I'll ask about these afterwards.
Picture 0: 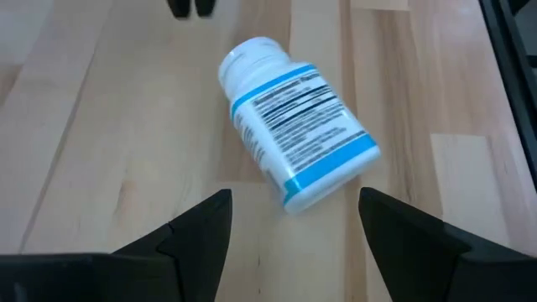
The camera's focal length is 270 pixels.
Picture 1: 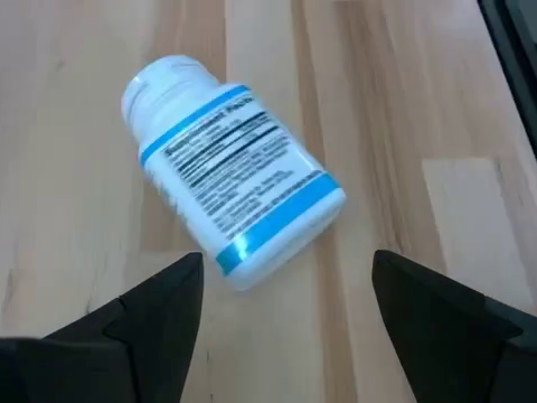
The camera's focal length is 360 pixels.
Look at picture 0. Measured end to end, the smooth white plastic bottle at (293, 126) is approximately 8 cm.
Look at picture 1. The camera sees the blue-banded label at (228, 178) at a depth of 11 cm.
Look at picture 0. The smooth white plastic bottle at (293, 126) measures 5 cm across.
